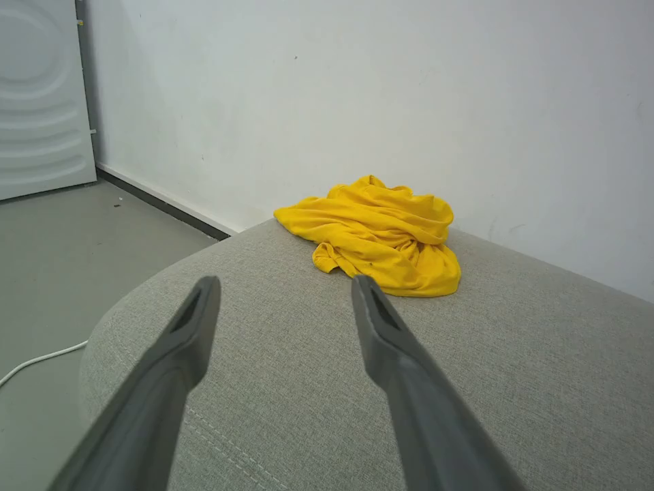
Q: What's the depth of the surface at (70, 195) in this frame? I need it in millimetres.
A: 1191 millimetres
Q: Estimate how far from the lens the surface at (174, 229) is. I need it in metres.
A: 1.120 metres
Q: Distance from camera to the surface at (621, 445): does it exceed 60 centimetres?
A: no
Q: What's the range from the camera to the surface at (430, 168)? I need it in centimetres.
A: 70.5 centimetres
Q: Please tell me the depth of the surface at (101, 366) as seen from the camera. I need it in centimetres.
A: 27.2 centimetres
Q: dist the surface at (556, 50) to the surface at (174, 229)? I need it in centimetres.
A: 109.0 centimetres
